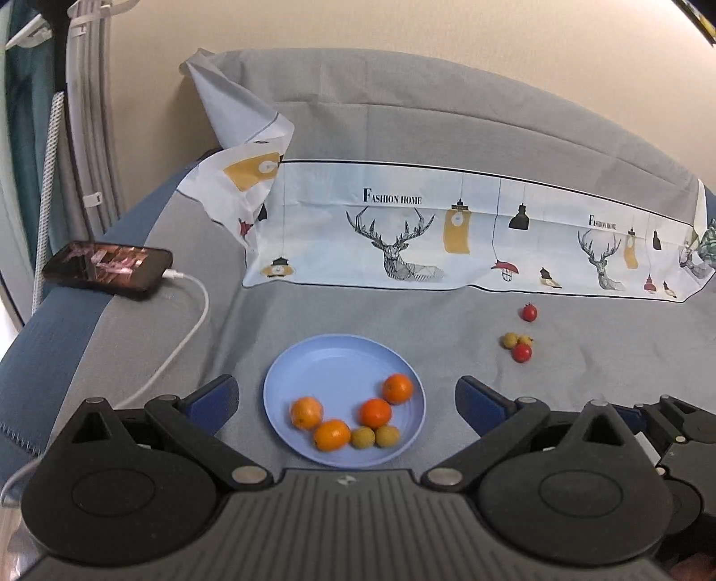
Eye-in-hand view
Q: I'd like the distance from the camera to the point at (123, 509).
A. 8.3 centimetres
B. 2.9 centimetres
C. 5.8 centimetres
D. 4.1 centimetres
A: D
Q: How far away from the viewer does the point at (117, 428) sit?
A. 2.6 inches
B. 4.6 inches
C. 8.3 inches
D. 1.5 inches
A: A
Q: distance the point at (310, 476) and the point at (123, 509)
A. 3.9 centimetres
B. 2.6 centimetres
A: A
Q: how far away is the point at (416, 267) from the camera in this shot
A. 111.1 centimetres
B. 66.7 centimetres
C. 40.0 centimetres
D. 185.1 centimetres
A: B
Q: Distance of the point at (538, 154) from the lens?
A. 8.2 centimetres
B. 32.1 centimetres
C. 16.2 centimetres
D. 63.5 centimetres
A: D
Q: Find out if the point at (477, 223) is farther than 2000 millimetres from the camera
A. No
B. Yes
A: A
